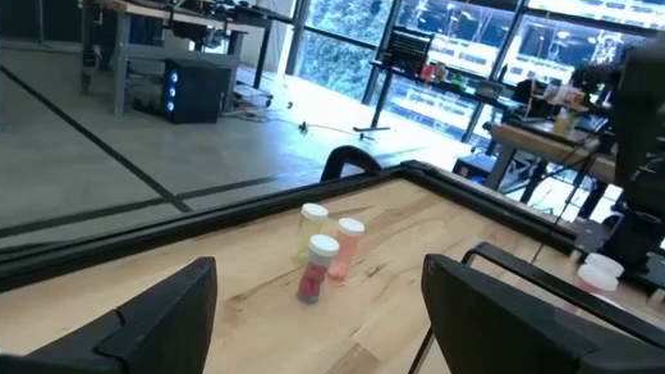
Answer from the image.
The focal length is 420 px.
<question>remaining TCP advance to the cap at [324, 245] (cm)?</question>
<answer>23.4 centimeters</answer>
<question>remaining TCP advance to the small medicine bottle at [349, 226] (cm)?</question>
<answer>28.3 centimeters</answer>
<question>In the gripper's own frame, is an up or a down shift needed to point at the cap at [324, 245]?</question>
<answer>down</answer>
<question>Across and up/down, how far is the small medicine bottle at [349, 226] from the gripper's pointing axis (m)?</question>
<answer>0.057 meters to the right / 0.108 meters down</answer>
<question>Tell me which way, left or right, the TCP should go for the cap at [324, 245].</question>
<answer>right</answer>
